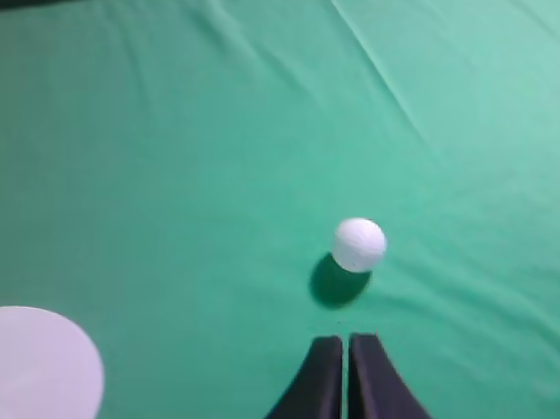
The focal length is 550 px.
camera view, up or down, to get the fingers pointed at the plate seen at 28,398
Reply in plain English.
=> Go down.
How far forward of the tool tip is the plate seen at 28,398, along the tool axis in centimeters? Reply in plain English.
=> The plate seen at 28,398: 17.3 centimetres.
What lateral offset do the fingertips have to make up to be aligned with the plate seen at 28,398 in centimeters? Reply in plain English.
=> Probably 19.2 centimetres left.
